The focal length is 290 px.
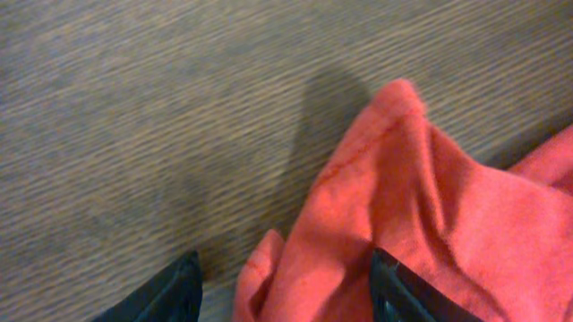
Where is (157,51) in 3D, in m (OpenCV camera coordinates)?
(-0.048, -0.040, 0.106)

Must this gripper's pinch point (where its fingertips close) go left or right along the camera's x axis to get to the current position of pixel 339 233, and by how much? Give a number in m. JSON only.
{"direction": "right", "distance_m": 0.018}

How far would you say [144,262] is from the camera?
101mm

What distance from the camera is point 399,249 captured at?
9.8 centimetres

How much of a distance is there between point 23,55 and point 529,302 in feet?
0.645

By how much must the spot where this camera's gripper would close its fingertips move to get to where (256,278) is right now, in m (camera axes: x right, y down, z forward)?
(-0.009, 0.005, 0.000)

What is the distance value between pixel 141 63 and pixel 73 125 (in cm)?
3.2

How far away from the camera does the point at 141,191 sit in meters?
0.103

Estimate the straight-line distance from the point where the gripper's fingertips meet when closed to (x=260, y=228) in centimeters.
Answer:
1.7

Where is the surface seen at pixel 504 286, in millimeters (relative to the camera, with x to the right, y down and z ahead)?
(74, 43, 98)

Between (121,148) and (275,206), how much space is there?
59 mm

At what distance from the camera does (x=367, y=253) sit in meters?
0.098

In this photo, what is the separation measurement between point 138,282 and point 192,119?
0.198 feet

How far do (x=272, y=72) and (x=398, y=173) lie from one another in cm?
5.9

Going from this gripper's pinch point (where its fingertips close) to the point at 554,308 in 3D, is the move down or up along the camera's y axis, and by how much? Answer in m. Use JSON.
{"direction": "down", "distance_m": 0.018}

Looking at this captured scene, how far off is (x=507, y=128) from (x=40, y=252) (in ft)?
0.590

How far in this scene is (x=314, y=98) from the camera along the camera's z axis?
110mm

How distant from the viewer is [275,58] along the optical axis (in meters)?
0.109

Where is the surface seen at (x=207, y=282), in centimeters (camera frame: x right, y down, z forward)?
(-2.8, 4.3, 10.3)

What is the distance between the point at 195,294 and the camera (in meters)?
0.089

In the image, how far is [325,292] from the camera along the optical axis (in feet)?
0.312

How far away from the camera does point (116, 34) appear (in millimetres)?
105
